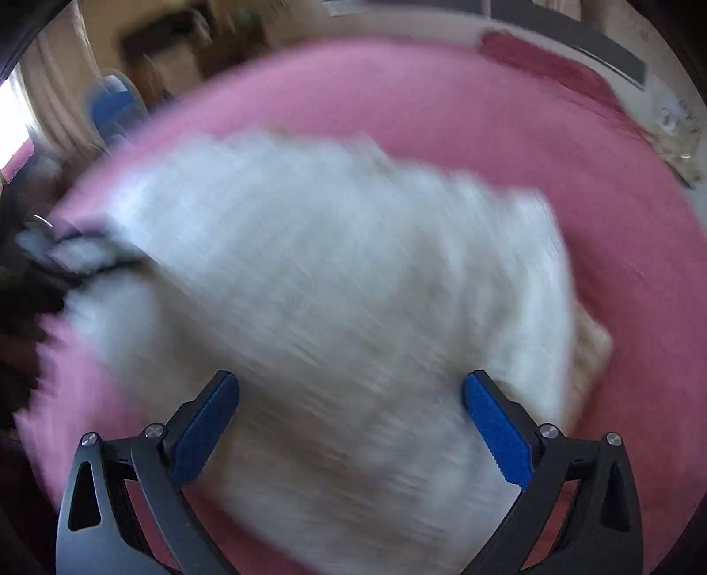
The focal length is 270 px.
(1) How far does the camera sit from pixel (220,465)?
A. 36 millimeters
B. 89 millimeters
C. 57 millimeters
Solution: B
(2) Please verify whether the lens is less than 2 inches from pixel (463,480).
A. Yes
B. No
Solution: B
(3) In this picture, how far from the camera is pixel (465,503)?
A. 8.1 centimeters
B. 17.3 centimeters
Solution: A
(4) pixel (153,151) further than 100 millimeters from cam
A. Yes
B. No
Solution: A
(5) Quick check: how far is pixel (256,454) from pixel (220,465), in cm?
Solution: 1.8 centimeters
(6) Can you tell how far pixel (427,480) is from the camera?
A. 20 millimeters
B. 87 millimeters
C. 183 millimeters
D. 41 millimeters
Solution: B
